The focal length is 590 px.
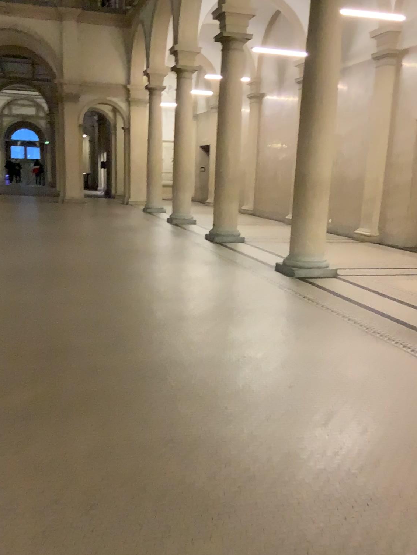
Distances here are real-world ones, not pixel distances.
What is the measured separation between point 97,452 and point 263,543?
3.64ft

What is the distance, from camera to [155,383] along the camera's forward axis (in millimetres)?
4179

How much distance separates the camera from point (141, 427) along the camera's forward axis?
3448 mm

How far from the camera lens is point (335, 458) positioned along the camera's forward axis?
315 centimetres

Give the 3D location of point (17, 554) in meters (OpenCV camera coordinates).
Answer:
(-0.75, 1.08, 2.25)

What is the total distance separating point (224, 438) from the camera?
11.0ft

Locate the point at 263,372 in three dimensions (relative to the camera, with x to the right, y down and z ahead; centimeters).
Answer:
(42, 73, 449)

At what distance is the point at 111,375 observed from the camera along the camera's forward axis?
4.29 meters

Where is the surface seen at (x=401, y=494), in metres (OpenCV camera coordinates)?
(0.94, 1.06, 2.82)

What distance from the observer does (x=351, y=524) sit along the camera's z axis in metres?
2.55

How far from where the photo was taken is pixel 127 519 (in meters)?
2.53

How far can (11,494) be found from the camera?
2.68 meters

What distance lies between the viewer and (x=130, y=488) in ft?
9.09
